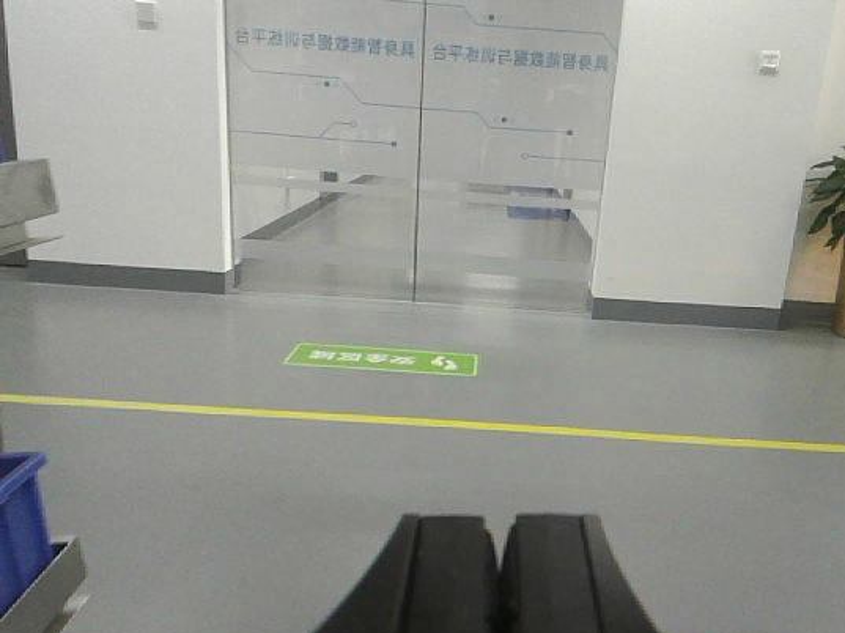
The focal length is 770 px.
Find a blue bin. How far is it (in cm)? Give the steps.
Position in the image: (25, 550)
Endpoints: (26, 452), (26, 588)
Size in pixels = 588 − 452 = 136 px
Real size ≈ 17.9 cm
Distance from the camera = focal length × real size ÷ size in pixels = 770 × 17.9 ÷ 136 = 101.3 cm
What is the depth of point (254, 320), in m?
3.466
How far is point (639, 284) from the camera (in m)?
3.845
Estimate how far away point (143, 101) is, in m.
3.607
